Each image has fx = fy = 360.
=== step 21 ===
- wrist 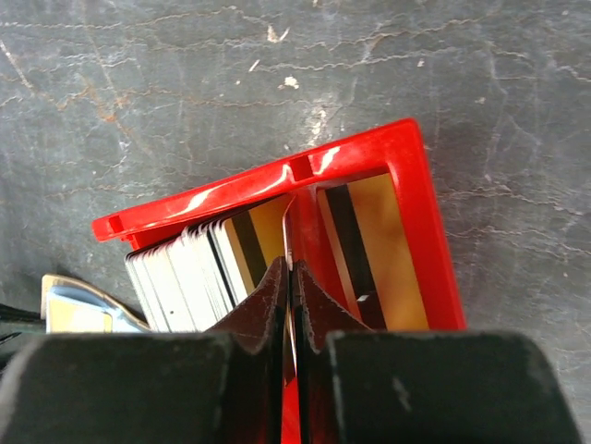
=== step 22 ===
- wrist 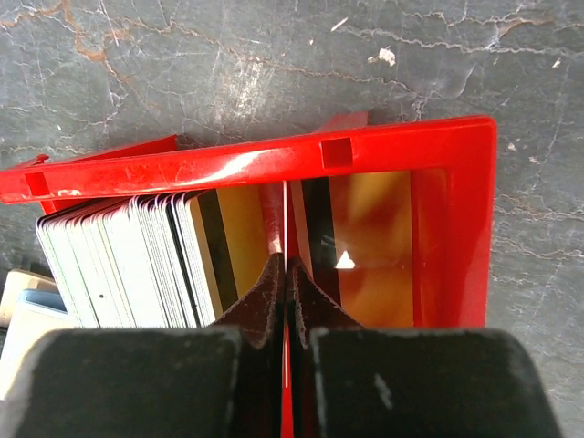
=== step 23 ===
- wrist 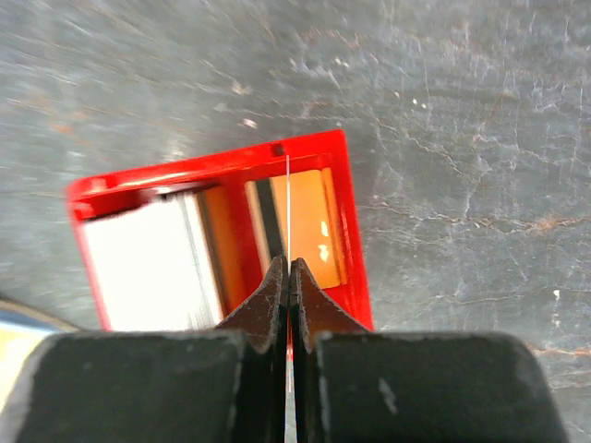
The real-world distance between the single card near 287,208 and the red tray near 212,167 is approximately 3 in.
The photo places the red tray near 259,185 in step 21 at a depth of 5 in.
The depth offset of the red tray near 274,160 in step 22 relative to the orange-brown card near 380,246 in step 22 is -3 in.
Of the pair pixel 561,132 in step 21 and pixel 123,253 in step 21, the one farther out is pixel 123,253 in step 21.
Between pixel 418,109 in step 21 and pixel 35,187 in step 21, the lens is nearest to pixel 418,109 in step 21.
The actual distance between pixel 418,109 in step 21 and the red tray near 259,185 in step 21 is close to 4 in.
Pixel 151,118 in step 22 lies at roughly 7 in from the camera.
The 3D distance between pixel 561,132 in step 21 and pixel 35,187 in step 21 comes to 14 in.
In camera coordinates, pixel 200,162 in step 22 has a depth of 4 in.
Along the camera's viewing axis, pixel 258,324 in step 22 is 3 in out.
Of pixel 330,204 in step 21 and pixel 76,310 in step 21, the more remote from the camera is pixel 76,310 in step 21.
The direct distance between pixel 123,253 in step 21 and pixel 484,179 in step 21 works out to 10 in.
